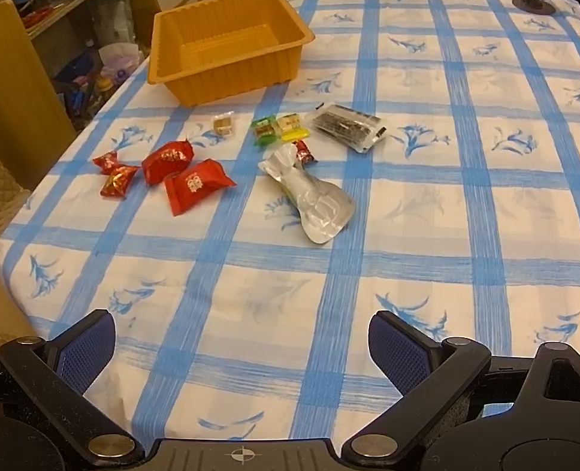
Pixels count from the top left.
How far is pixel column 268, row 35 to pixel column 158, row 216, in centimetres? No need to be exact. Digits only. 41
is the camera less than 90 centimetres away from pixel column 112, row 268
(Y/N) Y
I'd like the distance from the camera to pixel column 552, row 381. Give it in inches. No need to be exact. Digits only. 3
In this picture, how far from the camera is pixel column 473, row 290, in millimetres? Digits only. 340
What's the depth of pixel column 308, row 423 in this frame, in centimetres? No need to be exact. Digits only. 29
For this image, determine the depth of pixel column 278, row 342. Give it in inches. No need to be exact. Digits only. 13
